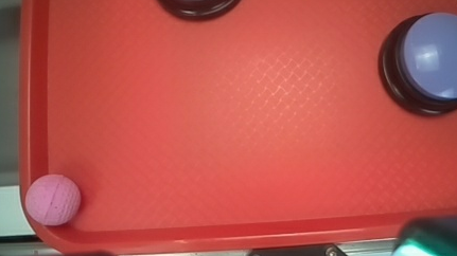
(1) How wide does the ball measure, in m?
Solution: 0.045 meters
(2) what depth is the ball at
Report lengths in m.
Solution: 0.282 meters
